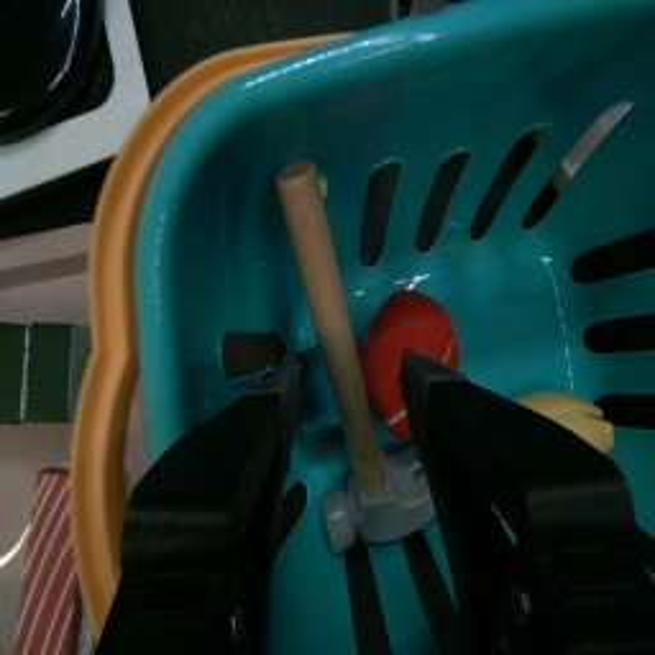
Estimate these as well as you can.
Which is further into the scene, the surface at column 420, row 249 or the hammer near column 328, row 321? the surface at column 420, row 249
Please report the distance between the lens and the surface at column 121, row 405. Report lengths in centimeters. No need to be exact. around 10cm
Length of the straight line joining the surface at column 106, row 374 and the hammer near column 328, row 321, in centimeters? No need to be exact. around 7cm
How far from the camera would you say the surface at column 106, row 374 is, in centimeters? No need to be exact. around 10cm
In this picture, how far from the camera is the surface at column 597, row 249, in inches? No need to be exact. around 8in
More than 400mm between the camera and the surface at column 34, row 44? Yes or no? no
